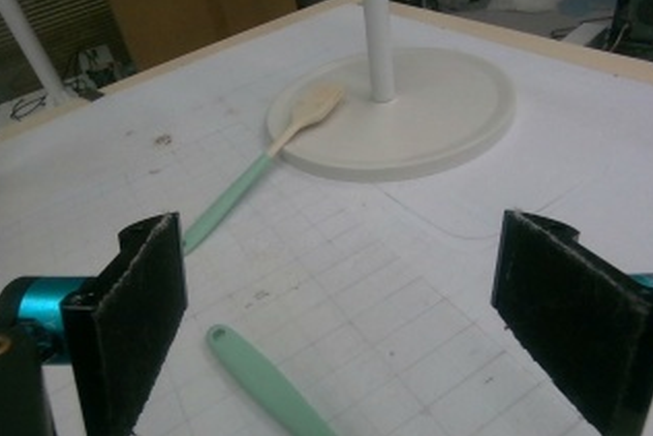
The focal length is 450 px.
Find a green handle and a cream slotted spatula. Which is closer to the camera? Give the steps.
Green handle: at (246, 362), depth ~ 22.5 cm
Cream slotted spatula: at (321, 96), depth ~ 38.4 cm
Depths: 22.5 < 38.4
Closer to the camera: green handle
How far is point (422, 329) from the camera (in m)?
0.225
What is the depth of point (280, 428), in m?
0.202
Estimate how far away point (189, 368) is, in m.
0.236
